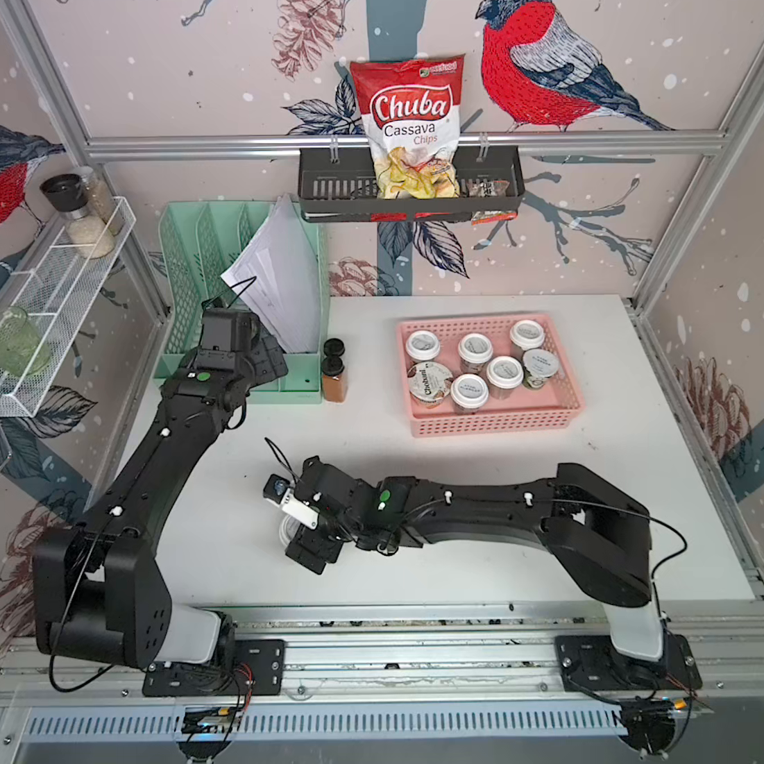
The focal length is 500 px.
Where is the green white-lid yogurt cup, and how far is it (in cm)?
(540, 364), 103.4 cm
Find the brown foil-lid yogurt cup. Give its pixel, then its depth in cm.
(429, 383), 101.7 cm
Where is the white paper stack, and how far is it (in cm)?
(276, 270), 97.2 cm
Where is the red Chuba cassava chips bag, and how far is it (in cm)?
(413, 160), 87.0 cm
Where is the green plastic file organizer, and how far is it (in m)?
(199, 242), 1.027 m
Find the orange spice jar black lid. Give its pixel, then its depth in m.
(334, 379), 1.000 m
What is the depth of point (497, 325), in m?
1.114
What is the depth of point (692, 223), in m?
1.064
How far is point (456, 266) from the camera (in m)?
1.225
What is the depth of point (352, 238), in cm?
115.8
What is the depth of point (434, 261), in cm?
121.6
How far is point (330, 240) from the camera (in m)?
1.158
